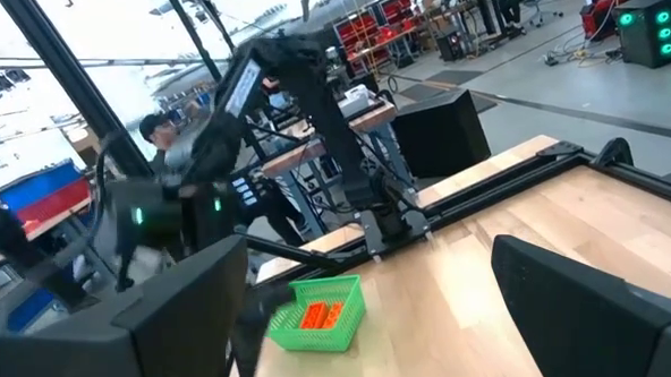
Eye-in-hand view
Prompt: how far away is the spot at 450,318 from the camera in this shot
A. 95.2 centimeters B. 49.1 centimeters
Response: B

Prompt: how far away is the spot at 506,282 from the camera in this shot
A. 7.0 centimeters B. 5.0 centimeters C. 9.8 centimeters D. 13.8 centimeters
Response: C

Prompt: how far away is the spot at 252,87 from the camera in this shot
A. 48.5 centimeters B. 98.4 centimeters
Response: A

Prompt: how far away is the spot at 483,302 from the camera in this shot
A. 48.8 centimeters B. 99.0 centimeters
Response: A

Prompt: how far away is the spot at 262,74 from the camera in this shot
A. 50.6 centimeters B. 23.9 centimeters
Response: A

